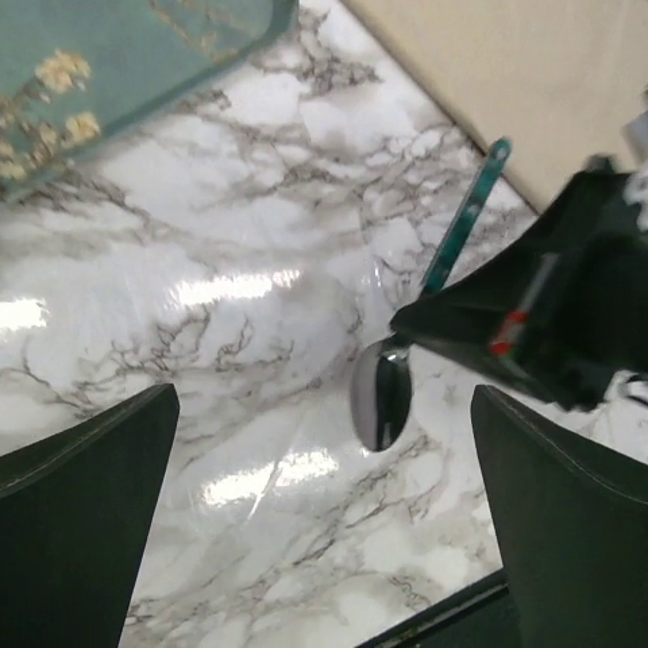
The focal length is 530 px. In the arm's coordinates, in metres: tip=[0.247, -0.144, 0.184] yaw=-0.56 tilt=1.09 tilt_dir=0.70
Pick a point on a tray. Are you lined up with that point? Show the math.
Tray: at (54, 77)
Going straight down, the gripper lands at: (179, 399)
Error right in the image ≈ -0.074 m
Error up in the image ≈ 0.163 m
Image right, in the arm's axes = (cos(yaw), sin(yaw)) = (cos(-0.56), sin(-0.56)) = (0.847, -0.531)
Image up, in the arm's axes = (-sin(yaw), cos(yaw)) = (0.531, 0.847)
Move = error right × image right + error up × image up = -0.074 × (0.847, -0.531) + 0.163 × (0.531, 0.847) = (0.024, 0.177) m
New position = tip + move = (0.247, -0.144) + (0.024, 0.177) = (0.271, 0.033) m
Distance to move = √(0.024² + 0.177²) = 0.179 m
Lined up (within 0.02 m)? 0.179 ≥ 0.02, so no
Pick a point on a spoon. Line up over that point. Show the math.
Spoon: at (382, 388)
Going straight down, the gripper lands at: (179, 399)
Error right in the image ≈ 0.084 m
Error up in the image ≈ 0.005 m
Image right, in the arm's axes = (cos(yaw), sin(yaw)) = (cos(-0.56), sin(-0.56)) = (0.847, -0.531)
Image up, in the arm's axes = (-sin(yaw), cos(yaw)) = (0.531, 0.847)
Move = error right × image right + error up × image up = 0.084 × (0.847, -0.531) + 0.005 × (0.531, 0.847) = (0.074, -0.040) m
New position = tip + move = (0.247, -0.144) + (0.074, -0.040) = (0.321, -0.184) m
Distance to move = √(0.074² + (-0.040)²) = 0.084 m
Lined up before moving (within 0.02 m)? 0.084 ≥ 0.02, so no
